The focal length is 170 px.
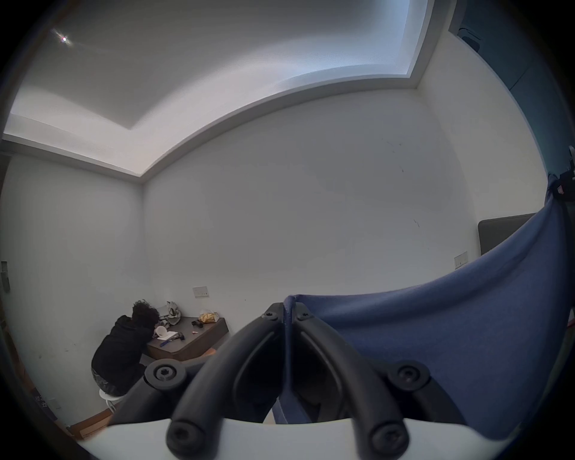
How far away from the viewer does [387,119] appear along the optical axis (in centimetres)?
104.3

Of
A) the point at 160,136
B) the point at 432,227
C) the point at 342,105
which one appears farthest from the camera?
the point at 160,136

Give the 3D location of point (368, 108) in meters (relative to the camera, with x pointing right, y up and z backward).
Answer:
(0.675, 1.026, -1.079)

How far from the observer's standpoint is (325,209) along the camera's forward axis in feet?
3.686

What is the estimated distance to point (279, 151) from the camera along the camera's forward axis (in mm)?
1212

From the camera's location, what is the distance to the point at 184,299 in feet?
4.481

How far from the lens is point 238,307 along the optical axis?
1235mm

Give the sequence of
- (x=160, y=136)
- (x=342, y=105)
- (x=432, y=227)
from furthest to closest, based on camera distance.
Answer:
(x=160, y=136)
(x=342, y=105)
(x=432, y=227)

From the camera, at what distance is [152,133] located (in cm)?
140.5

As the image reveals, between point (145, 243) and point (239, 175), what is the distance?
142.7 cm

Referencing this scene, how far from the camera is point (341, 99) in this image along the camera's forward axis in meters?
1.128

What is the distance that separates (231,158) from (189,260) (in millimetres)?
971

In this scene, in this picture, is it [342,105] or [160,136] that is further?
[160,136]

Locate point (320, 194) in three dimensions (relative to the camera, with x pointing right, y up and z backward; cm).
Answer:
(22.4, 24.7, -113.5)

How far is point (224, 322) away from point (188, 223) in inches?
36.32

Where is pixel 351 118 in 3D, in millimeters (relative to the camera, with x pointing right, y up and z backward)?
(510, 901, -1106)

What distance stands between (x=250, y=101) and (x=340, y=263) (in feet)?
5.024

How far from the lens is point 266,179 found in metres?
1.221

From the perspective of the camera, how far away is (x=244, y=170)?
1.264 meters

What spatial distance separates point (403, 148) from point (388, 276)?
0.965m

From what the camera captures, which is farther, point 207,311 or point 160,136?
point 160,136

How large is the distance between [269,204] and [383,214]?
797 mm
